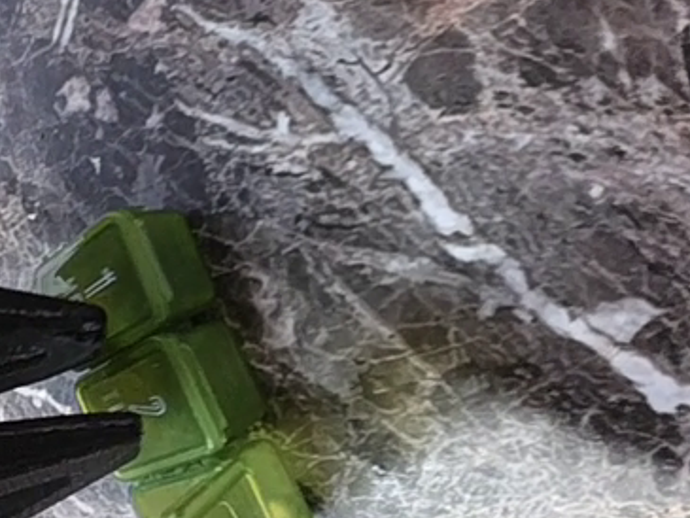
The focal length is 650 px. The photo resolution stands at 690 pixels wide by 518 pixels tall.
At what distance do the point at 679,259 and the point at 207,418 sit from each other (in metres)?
0.099

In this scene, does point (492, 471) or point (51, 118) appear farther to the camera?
point (51, 118)

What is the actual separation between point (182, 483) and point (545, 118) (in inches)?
4.30

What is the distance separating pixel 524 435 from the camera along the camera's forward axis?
4.95 inches

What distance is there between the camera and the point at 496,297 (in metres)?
0.126

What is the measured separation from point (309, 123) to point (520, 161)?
4.8 centimetres

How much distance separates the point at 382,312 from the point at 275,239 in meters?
0.030

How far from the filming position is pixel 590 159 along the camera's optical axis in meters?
0.114

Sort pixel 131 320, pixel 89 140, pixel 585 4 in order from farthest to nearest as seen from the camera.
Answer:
pixel 89 140, pixel 131 320, pixel 585 4

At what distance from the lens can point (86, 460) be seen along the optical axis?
0.371ft

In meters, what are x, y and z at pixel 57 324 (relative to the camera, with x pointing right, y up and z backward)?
(-0.059, -0.014, -0.124)

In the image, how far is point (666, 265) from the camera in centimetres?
11.0

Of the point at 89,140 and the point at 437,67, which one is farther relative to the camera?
the point at 89,140

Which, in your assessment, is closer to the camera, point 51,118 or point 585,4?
point 585,4

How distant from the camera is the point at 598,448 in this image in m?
0.119

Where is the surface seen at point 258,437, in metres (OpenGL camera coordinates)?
(-0.020, -0.041, -0.146)

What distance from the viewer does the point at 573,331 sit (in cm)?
11.9

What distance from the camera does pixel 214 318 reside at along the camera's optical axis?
0.493 feet

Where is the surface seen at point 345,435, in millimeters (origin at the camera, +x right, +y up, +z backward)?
(0, -40, -145)

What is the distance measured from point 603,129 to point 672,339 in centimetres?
4.2

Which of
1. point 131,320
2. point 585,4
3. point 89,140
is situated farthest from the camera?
point 89,140

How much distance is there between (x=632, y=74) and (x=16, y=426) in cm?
13.0

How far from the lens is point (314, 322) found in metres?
0.145
